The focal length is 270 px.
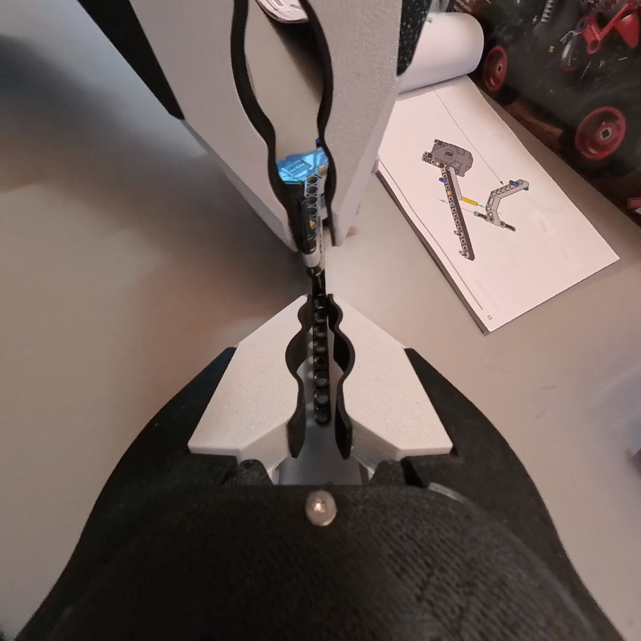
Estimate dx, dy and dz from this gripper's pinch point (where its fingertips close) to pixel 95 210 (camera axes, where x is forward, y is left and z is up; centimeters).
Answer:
(1.7, 14.2, 5.5)

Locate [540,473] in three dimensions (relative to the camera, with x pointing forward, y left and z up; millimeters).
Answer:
(149, -122, -85)

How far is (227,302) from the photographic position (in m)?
0.16

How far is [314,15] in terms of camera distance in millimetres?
67

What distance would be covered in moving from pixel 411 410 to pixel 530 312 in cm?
15.9

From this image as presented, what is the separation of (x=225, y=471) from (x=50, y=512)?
0.437 feet

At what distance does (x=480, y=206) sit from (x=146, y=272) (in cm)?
23.3

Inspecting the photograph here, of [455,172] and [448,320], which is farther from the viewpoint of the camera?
[455,172]

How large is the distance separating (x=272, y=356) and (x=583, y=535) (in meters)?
0.19

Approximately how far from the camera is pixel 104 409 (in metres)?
0.14

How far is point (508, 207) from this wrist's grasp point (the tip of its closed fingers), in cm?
16.4

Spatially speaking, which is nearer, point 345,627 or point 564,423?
point 345,627

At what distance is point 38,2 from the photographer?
0.711 feet

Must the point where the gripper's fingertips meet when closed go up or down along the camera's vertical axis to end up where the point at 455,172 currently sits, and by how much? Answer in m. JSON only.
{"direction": "up", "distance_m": 0.099}

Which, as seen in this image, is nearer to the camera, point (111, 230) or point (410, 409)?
point (410, 409)

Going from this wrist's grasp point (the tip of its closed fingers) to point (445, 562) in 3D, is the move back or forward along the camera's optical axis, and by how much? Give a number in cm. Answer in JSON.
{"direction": "back", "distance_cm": 10.9}

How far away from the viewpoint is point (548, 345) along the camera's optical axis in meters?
0.17

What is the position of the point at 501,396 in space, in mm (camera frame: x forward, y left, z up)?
(160, -107, -45)

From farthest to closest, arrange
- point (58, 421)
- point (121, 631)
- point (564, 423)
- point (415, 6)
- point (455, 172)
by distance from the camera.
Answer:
point (455, 172)
point (564, 423)
point (58, 421)
point (415, 6)
point (121, 631)

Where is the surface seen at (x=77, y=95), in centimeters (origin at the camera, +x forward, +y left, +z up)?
(19.4, 17.5, 16.2)

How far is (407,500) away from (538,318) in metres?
0.18

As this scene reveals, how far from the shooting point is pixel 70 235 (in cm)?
16.3

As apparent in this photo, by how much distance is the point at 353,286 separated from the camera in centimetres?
17.2

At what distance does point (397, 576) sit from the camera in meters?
0.04

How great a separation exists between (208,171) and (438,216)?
0.538 feet

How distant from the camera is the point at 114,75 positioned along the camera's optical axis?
203mm

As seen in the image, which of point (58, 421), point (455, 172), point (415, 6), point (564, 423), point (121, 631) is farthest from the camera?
point (455, 172)
